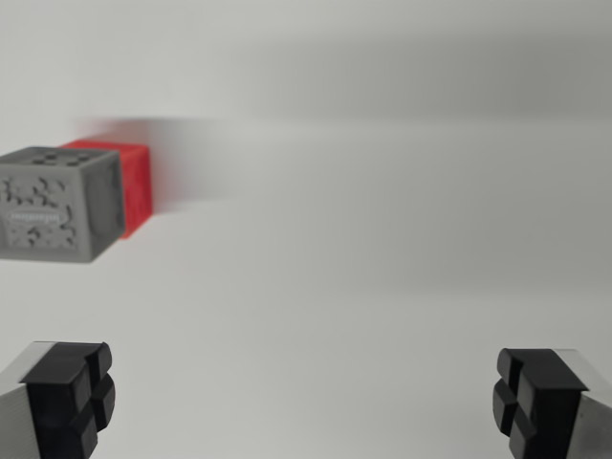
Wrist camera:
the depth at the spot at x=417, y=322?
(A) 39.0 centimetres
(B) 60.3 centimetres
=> (A) 39.0 centimetres
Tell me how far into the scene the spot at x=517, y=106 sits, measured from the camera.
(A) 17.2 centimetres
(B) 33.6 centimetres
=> (B) 33.6 centimetres
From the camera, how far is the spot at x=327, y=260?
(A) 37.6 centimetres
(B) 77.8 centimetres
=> (A) 37.6 centimetres
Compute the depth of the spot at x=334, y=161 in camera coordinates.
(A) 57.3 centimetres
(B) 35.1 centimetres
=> (B) 35.1 centimetres
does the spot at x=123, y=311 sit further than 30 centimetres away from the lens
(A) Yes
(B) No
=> (A) Yes
